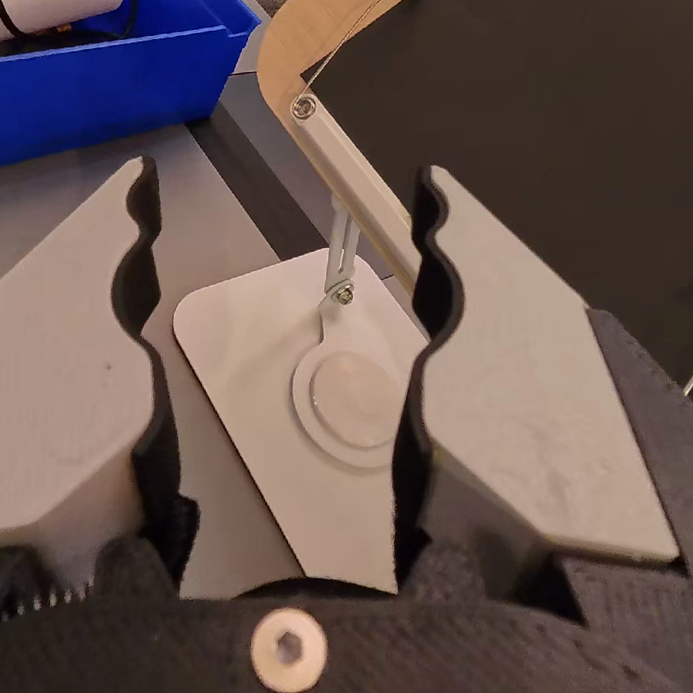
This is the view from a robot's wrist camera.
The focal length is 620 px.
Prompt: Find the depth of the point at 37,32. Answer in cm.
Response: 44.0 cm from the camera.

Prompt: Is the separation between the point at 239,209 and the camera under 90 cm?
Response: yep

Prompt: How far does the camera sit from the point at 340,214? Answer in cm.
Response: Close to 33.0 cm.

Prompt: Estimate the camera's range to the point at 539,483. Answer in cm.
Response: Approximately 7.3 cm.

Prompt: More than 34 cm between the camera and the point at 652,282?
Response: nope

